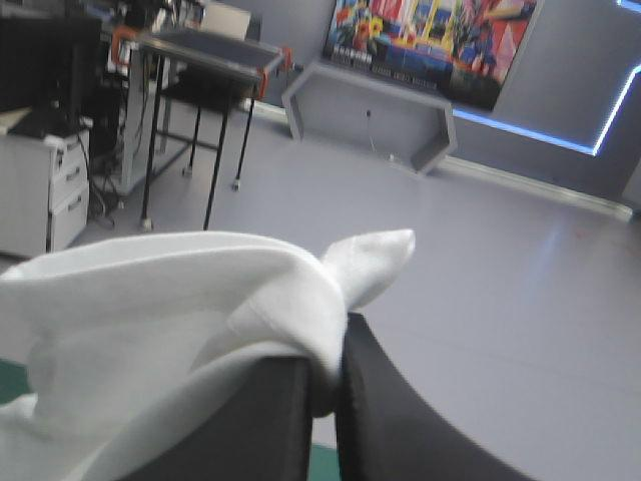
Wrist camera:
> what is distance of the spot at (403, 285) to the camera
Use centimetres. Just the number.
302.1
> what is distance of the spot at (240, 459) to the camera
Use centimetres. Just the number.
6.3
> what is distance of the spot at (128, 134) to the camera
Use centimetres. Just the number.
303.6
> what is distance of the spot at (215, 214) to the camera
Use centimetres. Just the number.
328.0
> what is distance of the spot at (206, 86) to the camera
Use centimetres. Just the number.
294.6
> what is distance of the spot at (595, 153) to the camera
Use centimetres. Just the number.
440.5
